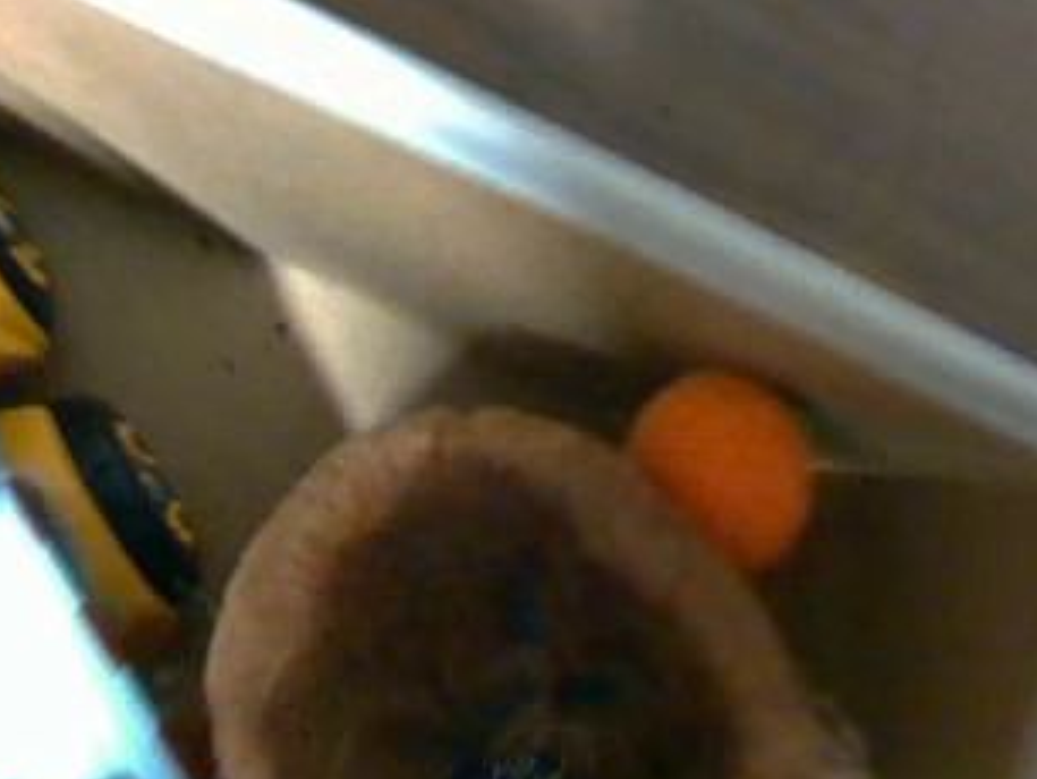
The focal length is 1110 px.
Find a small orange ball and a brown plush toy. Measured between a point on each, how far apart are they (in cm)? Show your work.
Small orange ball: at (715, 440), depth ≈ 11.7 cm
Brown plush toy: at (474, 542), depth ≈ 11.2 cm
Gap in the image plane ≈ 2.8 cm
Depth gap = 11.7 − 11.2 = 0.5 cm
Straight-line distance = √(gap in the image plane² + depth gap²) = √(2.8² + 0.5²) = 2.8 cm
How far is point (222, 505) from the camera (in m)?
0.178
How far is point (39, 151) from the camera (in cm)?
16.6
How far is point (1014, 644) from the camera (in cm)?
11.2
